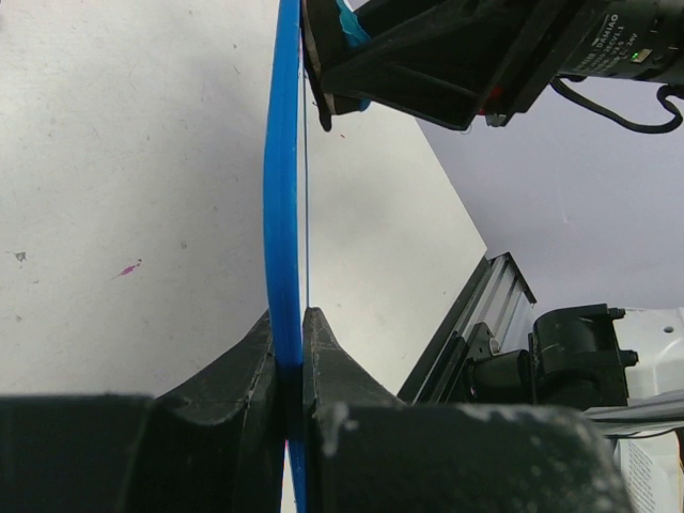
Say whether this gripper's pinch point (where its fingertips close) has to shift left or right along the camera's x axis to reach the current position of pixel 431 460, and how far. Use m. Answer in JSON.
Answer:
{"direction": "right", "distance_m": 0.021}

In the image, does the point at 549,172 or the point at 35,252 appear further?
the point at 549,172

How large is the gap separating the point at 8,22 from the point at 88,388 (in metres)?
0.215

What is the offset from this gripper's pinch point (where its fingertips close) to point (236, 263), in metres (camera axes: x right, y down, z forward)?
(-0.059, -0.014, 0.170)

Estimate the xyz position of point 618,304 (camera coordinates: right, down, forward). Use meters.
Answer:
(0.402, 0.070, 0.696)

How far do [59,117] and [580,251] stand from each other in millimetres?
672

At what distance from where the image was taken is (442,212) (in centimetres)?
62.6

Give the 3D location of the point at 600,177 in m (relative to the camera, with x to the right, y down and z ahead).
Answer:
(0.346, -0.105, 0.642)

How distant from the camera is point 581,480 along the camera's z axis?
3.1 cm

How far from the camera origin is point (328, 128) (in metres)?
0.261

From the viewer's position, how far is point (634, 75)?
23.2 cm

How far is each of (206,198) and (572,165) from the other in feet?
1.743

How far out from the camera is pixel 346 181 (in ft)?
1.540

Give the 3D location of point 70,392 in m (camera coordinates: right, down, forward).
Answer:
(-0.129, 0.065, 0.209)

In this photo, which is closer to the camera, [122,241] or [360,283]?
[122,241]

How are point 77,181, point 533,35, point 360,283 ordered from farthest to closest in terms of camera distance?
point 360,283
point 77,181
point 533,35

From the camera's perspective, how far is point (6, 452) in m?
0.030

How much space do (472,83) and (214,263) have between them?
0.618 feet

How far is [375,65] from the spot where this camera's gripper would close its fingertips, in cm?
13.8

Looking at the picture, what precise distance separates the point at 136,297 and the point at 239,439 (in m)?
0.219

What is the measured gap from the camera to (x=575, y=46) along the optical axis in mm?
201

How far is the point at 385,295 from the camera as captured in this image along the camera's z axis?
445 millimetres

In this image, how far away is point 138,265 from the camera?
261mm

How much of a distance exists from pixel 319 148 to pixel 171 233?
0.208 meters

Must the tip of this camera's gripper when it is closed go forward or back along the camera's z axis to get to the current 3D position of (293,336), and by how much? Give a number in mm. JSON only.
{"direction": "back", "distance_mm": 56}

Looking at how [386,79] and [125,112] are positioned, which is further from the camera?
[125,112]

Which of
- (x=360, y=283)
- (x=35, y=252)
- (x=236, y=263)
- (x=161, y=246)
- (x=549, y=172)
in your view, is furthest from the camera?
(x=549, y=172)
